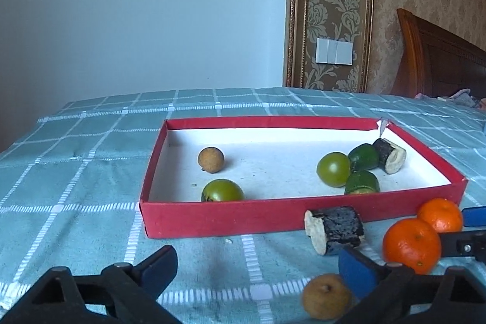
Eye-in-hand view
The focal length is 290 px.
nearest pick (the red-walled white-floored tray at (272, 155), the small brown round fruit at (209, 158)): the small brown round fruit
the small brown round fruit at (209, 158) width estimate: 2.7cm
